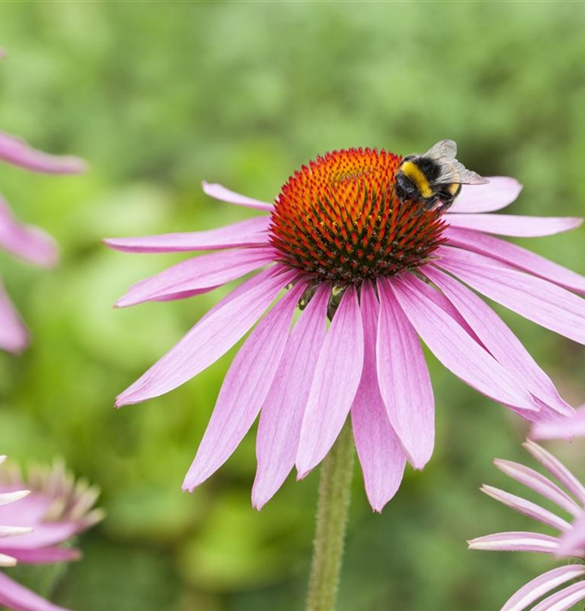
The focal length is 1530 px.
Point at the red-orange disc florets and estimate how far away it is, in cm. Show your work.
Location: (352, 220)
Edges: (274, 208), (440, 233)
Apparent span = √((440 - 274)² + (233 - 208)²) = 168 px
True span ≈ 3.0 cm
Distance from the camera = focal length · true span / apparent span = 1530 · 3.0 / 168 = 27.3 cm
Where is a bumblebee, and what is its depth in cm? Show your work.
Location: (433, 178)
Edges: (394, 187), (486, 178)
Apparent span = √((486 - 394)² + (187 - 178)²) = 92 px
True span ≈ 1.7 cm
Distance from the camera = focal length · true span / apparent span = 1530 · 1.7 / 92 = 28.3 cm
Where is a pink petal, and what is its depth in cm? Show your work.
Location: (374, 419)
Edges: (364, 283), (382, 508)
Apparent span = √((382 - 364)² + (508 - 283)²) = 226 px
True span ≈ 3.5 cm
Distance from the camera = focal length · true span / apparent span = 1530 · 3.5 / 226 = 23.7 cm
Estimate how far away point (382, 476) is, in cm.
23.1
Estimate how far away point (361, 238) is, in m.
0.272
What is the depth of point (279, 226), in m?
0.283
